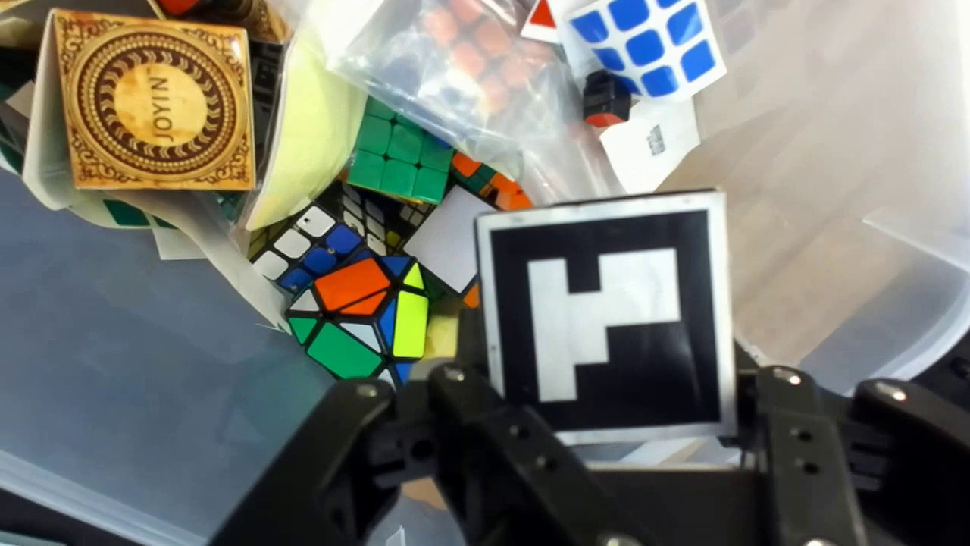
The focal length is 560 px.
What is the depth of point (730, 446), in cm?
13.6
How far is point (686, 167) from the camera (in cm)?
33.6
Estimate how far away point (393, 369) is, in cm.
29.0
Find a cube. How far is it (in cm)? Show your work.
Position in the image: (358, 313)
Opposite edges: (290, 307), (426, 323)
Size in the image = sqrt((426 - 290)^2 + (323 - 307)^2) = 137 px
Actual size ≈ 7.1 cm
Depth = focal length * actual size / size in the image = 560 * 7.1 / 137 = 29.0 cm
